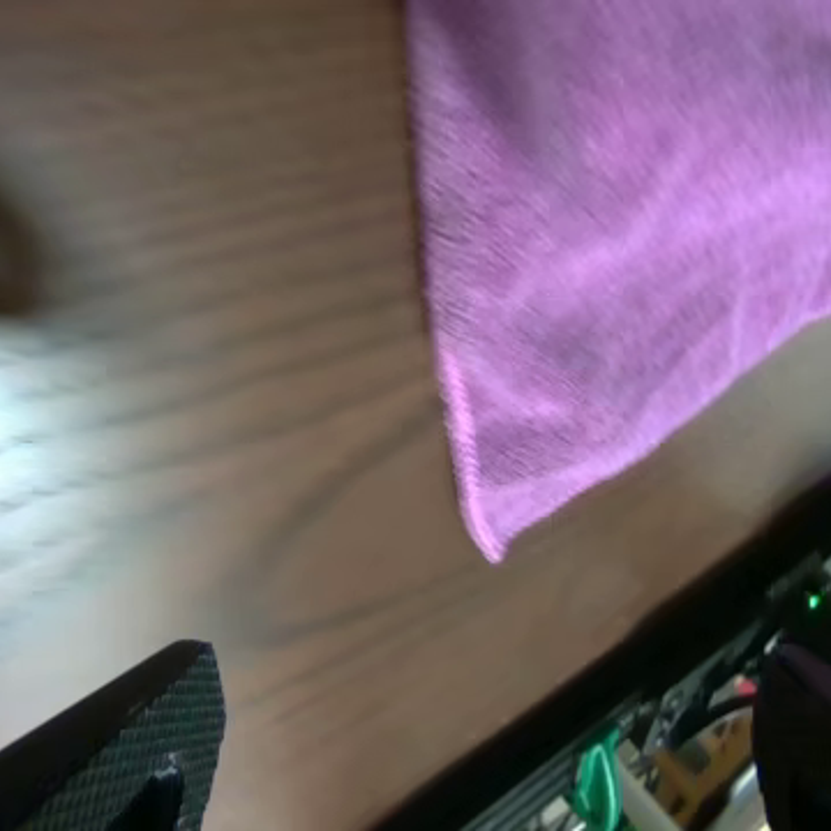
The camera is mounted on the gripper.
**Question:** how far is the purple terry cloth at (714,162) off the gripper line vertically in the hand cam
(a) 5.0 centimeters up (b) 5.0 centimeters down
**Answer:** (a) 5.0 centimeters up

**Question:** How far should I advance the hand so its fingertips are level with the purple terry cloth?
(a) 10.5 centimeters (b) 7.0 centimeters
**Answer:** (a) 10.5 centimeters

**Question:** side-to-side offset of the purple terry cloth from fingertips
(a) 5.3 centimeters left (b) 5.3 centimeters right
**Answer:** (b) 5.3 centimeters right

